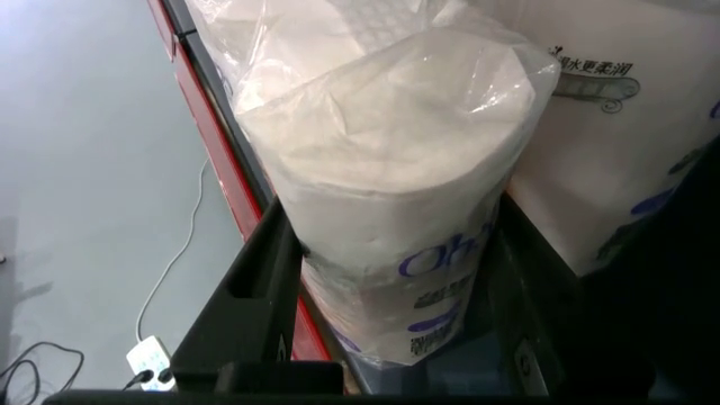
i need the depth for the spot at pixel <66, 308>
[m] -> 1.21
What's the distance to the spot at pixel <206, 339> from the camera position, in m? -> 0.07
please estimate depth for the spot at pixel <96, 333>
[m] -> 1.15
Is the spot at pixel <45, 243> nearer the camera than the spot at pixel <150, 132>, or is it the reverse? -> spot at pixel <45, 243>
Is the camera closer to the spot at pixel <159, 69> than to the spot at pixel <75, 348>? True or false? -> False.
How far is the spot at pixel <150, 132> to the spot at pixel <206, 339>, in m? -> 1.75
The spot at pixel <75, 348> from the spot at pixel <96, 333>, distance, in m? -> 0.07
